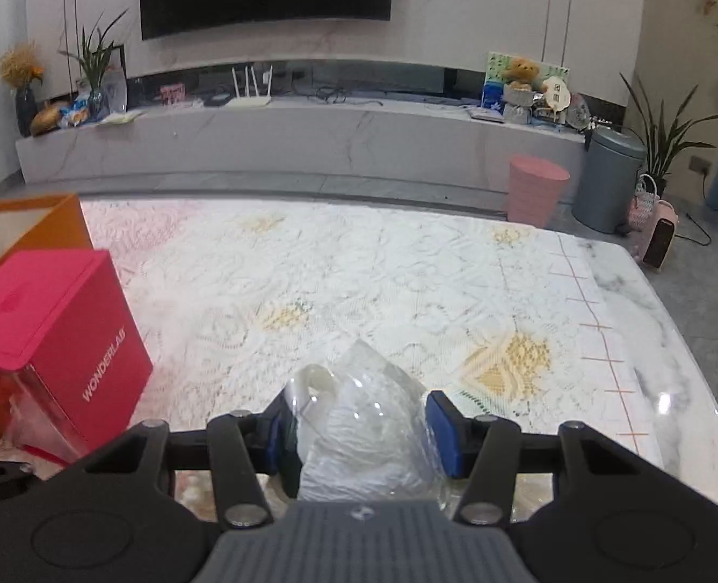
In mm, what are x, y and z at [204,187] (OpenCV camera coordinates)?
(-647, -441, 1570)

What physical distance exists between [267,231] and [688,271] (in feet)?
5.17

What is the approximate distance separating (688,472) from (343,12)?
5.656 feet

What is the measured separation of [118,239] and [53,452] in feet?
1.08

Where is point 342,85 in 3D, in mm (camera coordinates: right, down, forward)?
(-76, -924, 1643)

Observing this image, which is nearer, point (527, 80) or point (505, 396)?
point (505, 396)

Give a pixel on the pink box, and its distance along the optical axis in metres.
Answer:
(49, 328), 0.173 metres

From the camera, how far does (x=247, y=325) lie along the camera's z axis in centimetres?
35.0

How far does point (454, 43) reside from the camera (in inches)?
56.65

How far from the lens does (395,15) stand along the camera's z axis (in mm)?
1395

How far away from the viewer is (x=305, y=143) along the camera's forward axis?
1.57 m

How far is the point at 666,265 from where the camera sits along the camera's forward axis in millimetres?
1216

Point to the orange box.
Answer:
(16, 221)

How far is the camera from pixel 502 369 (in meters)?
0.31

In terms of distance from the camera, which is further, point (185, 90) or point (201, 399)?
point (185, 90)

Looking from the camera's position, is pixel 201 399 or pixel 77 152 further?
pixel 77 152

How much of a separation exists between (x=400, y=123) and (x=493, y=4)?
2.285 feet

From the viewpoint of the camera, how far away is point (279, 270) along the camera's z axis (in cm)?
41.6

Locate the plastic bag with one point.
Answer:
[365, 424]

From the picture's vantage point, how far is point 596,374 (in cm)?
30.4
